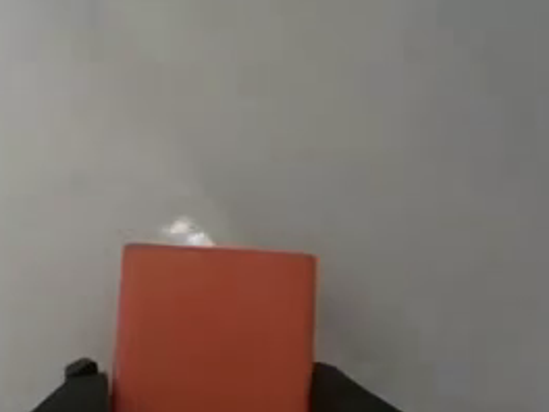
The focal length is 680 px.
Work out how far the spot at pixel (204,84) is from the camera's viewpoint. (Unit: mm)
125 millimeters.
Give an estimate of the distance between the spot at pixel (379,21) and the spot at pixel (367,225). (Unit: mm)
38 millimeters.
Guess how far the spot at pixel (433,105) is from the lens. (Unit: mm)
129 millimeters.
